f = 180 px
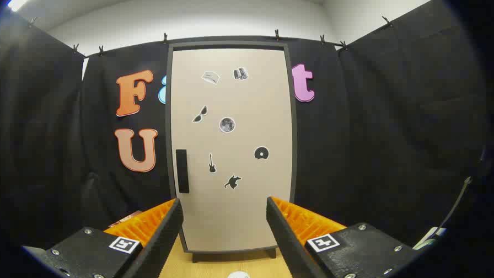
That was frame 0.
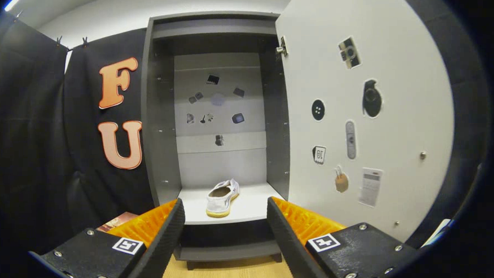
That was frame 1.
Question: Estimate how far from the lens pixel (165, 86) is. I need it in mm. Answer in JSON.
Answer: {"value_mm": 510}

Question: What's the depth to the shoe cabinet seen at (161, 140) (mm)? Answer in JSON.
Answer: {"value_mm": 465}

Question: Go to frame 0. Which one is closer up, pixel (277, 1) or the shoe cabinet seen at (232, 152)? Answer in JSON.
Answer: {"value": "shoe cabinet seen at (232, 152)"}

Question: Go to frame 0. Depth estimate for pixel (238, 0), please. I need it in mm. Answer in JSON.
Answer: {"value_mm": 1347}

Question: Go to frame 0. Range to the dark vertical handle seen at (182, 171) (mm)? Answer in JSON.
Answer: {"value_mm": 479}

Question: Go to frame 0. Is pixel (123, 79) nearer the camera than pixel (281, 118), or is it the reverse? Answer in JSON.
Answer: {"value": "pixel (281, 118)"}

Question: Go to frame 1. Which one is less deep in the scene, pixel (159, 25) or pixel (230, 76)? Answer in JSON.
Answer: {"value": "pixel (159, 25)"}

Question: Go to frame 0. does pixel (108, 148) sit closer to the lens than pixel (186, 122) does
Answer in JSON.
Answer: {"value": false}

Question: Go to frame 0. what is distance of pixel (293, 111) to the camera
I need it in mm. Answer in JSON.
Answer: {"value_mm": 517}

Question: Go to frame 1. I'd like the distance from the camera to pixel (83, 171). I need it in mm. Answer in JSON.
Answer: {"value_mm": 737}

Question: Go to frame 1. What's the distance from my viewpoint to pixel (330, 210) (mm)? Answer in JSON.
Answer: {"value_mm": 279}

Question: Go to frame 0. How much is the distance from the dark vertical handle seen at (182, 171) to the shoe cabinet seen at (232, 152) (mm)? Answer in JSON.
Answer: {"value_mm": 157}

